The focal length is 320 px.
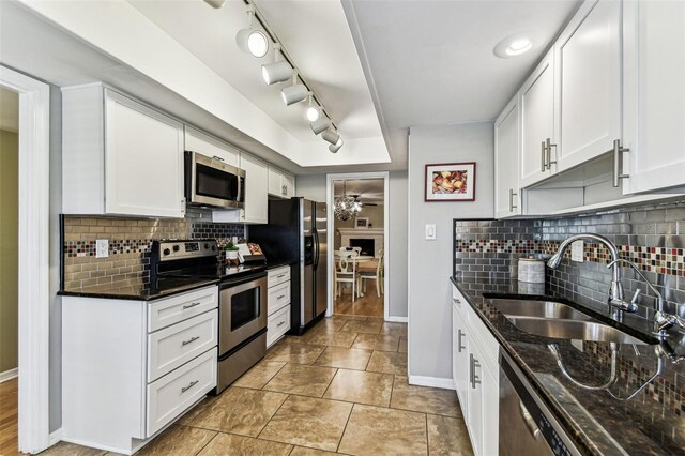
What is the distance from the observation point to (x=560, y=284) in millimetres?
2025

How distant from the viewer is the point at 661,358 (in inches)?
36.4

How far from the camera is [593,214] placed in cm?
170

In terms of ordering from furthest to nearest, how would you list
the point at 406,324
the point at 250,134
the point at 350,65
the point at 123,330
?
the point at 406,324 > the point at 250,134 > the point at 350,65 > the point at 123,330

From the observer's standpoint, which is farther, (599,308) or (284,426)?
(284,426)

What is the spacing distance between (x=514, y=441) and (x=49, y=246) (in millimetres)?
2388

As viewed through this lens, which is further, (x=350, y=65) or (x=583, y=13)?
(x=350, y=65)

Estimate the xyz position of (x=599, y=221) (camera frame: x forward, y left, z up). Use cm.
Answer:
(165, -134, 4)

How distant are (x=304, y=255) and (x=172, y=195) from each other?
1.79 metres

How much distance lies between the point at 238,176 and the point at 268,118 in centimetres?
65

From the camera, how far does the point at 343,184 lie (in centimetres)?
677

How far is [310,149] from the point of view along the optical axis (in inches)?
156

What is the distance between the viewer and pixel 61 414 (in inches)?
73.4

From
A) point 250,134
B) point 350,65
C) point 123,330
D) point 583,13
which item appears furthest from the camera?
point 250,134

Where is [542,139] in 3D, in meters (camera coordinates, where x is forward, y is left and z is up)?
(1.54, -0.97, 0.43)

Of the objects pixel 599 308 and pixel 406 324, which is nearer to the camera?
pixel 599 308

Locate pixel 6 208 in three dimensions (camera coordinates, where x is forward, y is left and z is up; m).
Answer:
(2.61, 2.74, 0.16)

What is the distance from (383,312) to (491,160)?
2.93 m

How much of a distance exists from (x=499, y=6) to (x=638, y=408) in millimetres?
1312

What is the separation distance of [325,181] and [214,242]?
1969 mm

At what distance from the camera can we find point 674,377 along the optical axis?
31.6 inches

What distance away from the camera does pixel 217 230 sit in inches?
132

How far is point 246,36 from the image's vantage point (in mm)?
1574
